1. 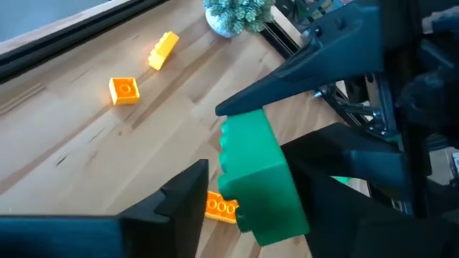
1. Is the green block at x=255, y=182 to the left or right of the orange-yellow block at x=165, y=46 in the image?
right
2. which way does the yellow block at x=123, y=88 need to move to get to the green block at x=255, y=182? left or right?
right
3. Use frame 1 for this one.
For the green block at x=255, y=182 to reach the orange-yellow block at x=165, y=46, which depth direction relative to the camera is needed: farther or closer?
farther
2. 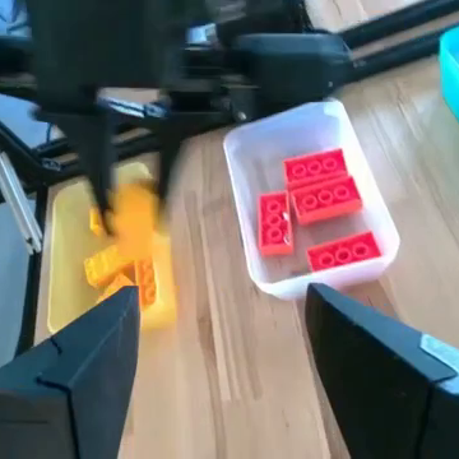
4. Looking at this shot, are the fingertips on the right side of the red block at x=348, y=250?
nope
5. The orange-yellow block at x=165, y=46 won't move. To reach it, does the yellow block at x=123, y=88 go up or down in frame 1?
up
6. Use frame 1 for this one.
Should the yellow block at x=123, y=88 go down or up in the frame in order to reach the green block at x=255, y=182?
down
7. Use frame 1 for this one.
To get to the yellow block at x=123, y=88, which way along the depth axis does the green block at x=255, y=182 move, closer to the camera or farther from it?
farther
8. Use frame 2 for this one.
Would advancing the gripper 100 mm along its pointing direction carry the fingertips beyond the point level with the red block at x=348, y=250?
nope
